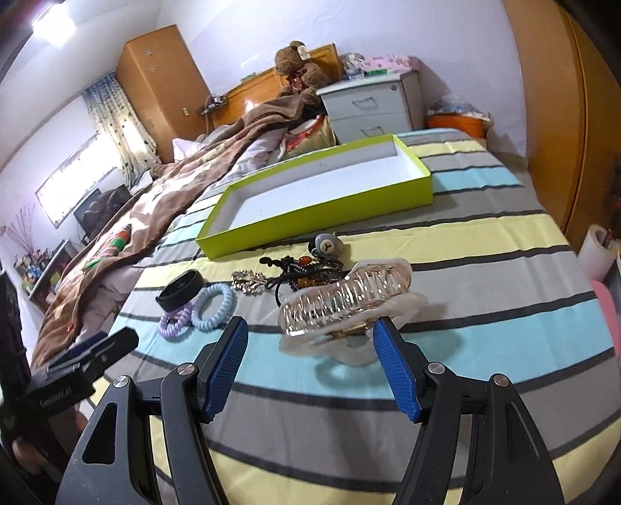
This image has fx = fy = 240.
| nearer the camera, the spot at pixel (241,386) or the headboard at (252,93) | spot at pixel (241,386) |
| viewer distance to the spot at pixel (124,309) (centimetres) | 30.1 |
| camera-to-spot at pixel (202,104) distance (centimetres) | 180.9 |
| additional distance the spot at pixel (326,138) beyond the spot at pixel (469,211) (centimetres) | 83.9 |
| farther from viewpoint the spot at pixel (258,102) vs the spot at pixel (170,331) | spot at pixel (258,102) |
